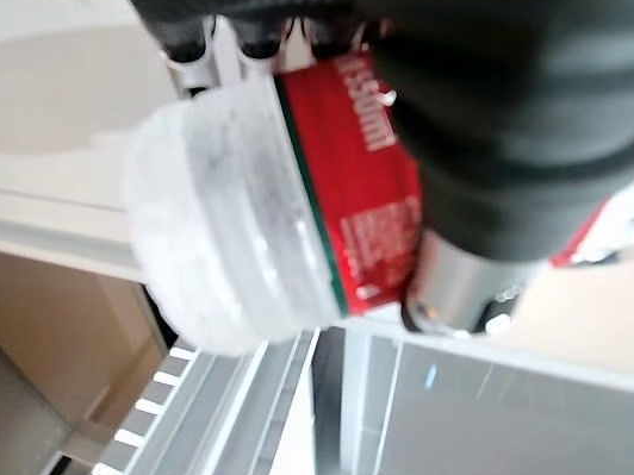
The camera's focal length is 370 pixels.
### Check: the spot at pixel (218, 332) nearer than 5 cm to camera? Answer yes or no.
No.

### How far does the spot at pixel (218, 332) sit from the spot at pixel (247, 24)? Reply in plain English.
I get 9.6 cm.

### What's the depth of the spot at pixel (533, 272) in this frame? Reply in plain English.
Looks like 7.2 cm.

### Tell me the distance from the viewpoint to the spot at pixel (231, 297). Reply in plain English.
9.3 cm.

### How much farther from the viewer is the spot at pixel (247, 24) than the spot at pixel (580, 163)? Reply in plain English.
6.6 cm farther.

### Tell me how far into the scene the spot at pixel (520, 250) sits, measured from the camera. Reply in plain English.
The spot at pixel (520, 250) sits about 6.5 cm away.

